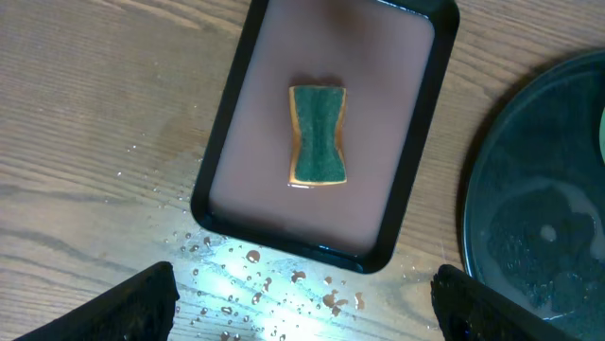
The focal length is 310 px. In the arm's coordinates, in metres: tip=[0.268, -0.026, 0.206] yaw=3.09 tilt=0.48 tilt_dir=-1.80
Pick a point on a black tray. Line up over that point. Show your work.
Black tray: at (307, 250)
Going straight down, the gripper lands at: (284, 208)
Error right in the picture ≈ 0.024 m
Error up in the picture ≈ -0.043 m
Picture right, in the arm's axes = (cos(yaw), sin(yaw)) = (cos(3.09), sin(3.09)) = (-0.999, 0.052)
Picture up, in the arm's axes = (-sin(yaw), cos(yaw)) = (-0.052, -0.999)
Move = error right × picture right + error up × picture up = 0.024 × (-0.999, 0.052) + (-0.043) × (-0.052, -0.999) = (-0.022, 0.044) m
Goal = tip + move = (0.268, -0.026) + (-0.022, 0.044) = (0.246, 0.018) m
Length of the move = √((-0.022)² + 0.044²) = 0.049 m
Lined up before the move (within 0.02 m)? 0.049 ≥ 0.02, so no
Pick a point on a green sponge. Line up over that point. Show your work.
Green sponge: at (318, 102)
Going straight down, the gripper lands at: (284, 208)
Error right in the picture ≈ 0.030 m
Error up in the picture ≈ 0.100 m
Picture right, in the arm's axes = (cos(yaw), sin(yaw)) = (cos(3.09), sin(3.09)) = (-0.999, 0.052)
Picture up, in the arm's axes = (-sin(yaw), cos(yaw)) = (-0.052, -0.999)
Move = error right × picture right + error up × picture up = 0.030 × (-0.999, 0.052) + 0.100 × (-0.052, -0.999) = (-0.035, -0.098) m
Goal = tip + move = (0.268, -0.026) + (-0.035, -0.098) = (0.233, -0.124) m
Length of the move = √((-0.035)² + (-0.098)²) = 0.104 m
Lined up before the move (within 0.02 m)? 0.104 ≥ 0.02, so no
